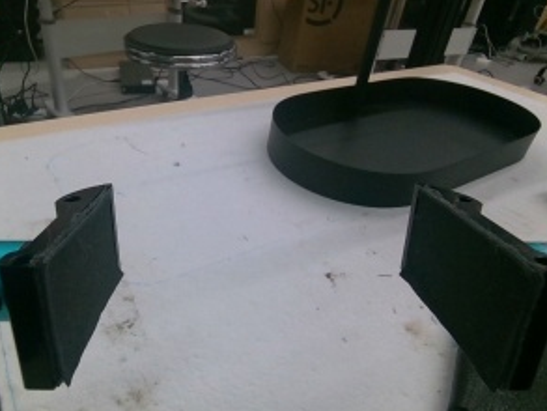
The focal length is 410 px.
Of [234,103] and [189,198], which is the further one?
[234,103]

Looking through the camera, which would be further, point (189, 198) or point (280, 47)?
point (280, 47)

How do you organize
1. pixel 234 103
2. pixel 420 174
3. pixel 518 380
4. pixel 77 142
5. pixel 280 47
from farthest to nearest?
1. pixel 280 47
2. pixel 234 103
3. pixel 77 142
4. pixel 420 174
5. pixel 518 380

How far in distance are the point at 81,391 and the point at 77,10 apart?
1.998 m

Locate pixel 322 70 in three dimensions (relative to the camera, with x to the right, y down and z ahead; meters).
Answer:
(0.301, -0.866, 2.633)

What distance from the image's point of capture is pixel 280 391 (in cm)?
17.6

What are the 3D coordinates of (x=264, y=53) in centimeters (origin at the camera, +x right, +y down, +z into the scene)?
(-7.1, -105.6, 281.0)

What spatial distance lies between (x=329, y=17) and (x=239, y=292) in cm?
254.4

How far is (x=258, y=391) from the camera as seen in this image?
174 millimetres

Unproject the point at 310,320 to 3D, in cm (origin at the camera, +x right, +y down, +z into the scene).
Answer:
(1.8, 5.9, 21.1)

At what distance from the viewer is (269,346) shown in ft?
0.637

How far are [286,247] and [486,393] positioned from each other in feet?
0.401

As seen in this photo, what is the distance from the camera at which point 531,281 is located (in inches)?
2.87

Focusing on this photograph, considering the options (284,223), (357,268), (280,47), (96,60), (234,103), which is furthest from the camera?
(280,47)

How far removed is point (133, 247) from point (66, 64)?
2.295 m

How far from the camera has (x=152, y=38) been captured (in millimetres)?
1055

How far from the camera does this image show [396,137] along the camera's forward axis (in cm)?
42.4

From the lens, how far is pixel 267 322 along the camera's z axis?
20.6 centimetres

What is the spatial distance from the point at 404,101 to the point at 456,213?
0.433 metres

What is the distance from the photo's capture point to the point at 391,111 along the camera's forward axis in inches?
18.97

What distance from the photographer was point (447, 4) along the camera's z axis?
1364 mm

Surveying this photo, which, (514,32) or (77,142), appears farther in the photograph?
(514,32)
